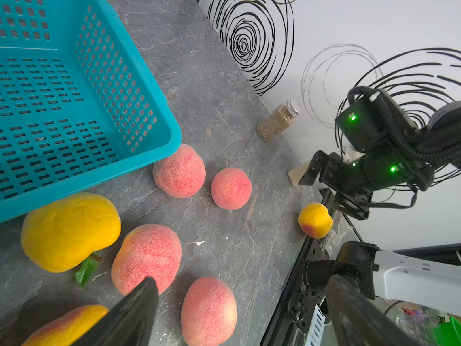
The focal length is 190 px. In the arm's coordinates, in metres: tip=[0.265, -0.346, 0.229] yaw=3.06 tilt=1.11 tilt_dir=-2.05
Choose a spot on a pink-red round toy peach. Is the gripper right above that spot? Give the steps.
Pink-red round toy peach: pixel (150, 253)
Where the gripper would land: (135, 287)
Offset right in the image ≈ -0.009 m (measured in the arm's xy plane; from this camera angle, the point appears right of the landing spot)
Offset up in the image ≈ 0.030 m
Image right, in the arm's axes = (cos(yaw), sin(yaw)) = (cos(3.06), sin(3.06)) = (-0.997, 0.082)
Image up, in the arm's axes = (-sin(yaw), cos(yaw)) = (-0.082, -0.997)
Move = offset right × image right + offset up × image up = -0.009 × (-0.997, 0.082) + 0.030 × (-0.082, -0.997) = (0.007, -0.031) m
Target = tip + move = (0.265, -0.346) + (0.007, -0.031) = (0.272, -0.377) m
Length of the move = √(0.007² + (-0.031)²) = 0.032 m
Lined up (within 0.02 m)? 0.032 ≥ 0.02, so no
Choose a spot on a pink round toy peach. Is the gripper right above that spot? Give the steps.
Pink round toy peach: pixel (230, 186)
Where the gripper would land: (135, 287)
Offset right in the image ≈ 0.099 m
Offset up in the image ≈ 0.139 m
Image right, in the arm's axes = (cos(yaw), sin(yaw)) = (cos(3.06), sin(3.06)) = (-0.997, 0.082)
Image up, in the arm's axes = (-sin(yaw), cos(yaw)) = (-0.082, -0.997)
Move = offset right × image right + offset up × image up = 0.099 × (-0.997, 0.082) + 0.139 × (-0.082, -0.997) = (-0.110, -0.130) m
Target = tip + move = (0.265, -0.346) + (-0.110, -0.130) = (0.155, -0.476) m
Length of the move = √((-0.110)² + (-0.130)²) = 0.170 m
Lined up (within 0.02 m)? 0.170 ≥ 0.02, so no
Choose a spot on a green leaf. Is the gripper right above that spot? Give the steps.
Green leaf: pixel (83, 275)
Where the gripper would land: (135, 287)
Offset right in the image ≈ -0.059 m
Offset up in the image ≈ 0.010 m
Image right, in the arm's axes = (cos(yaw), sin(yaw)) = (cos(3.06), sin(3.06)) = (-0.997, 0.082)
Image up, in the arm's axes = (-sin(yaw), cos(yaw)) = (-0.082, -0.997)
Move = offset right × image right + offset up × image up = -0.059 × (-0.997, 0.082) + 0.010 × (-0.082, -0.997) = (0.058, -0.015) m
Target = tip + move = (0.265, -0.346) + (0.058, -0.015) = (0.323, -0.361) m
Length of the move = √(0.058² + (-0.015)²) = 0.060 m
Lined up (within 0.02 m)? 0.060 ≥ 0.02, so no
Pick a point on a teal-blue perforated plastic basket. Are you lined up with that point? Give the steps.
Teal-blue perforated plastic basket: pixel (71, 119)
Where the gripper would land: (135, 287)
Offset right in the image ≈ -0.130 m
Offset up in the image ≈ 0.190 m
Image right, in the arm's axes = (cos(yaw), sin(yaw)) = (cos(3.06), sin(3.06)) = (-0.997, 0.082)
Image up, in the arm's axes = (-sin(yaw), cos(yaw)) = (-0.082, -0.997)
Move = offset right × image right + offset up × image up = -0.130 × (-0.997, 0.082) + 0.190 × (-0.082, -0.997) = (0.114, -0.200) m
Target = tip + move = (0.265, -0.346) + (0.114, -0.200) = (0.379, -0.546) m
Length of the move = √(0.114² + (-0.200)²) = 0.230 m
Lined up (within 0.02 m)? 0.230 ≥ 0.02, so no
